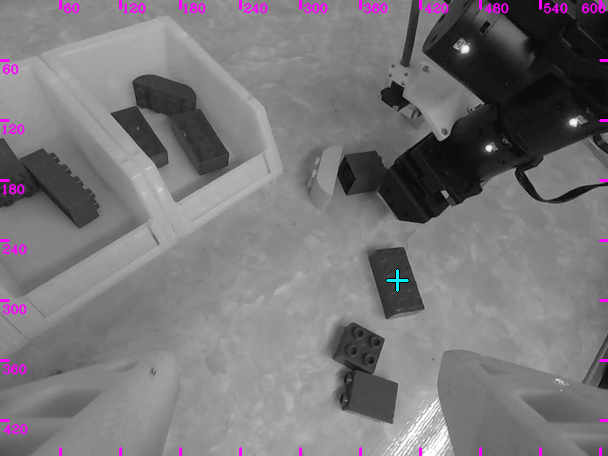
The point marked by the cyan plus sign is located 26.8 centimeters from the end effector's fingertips.
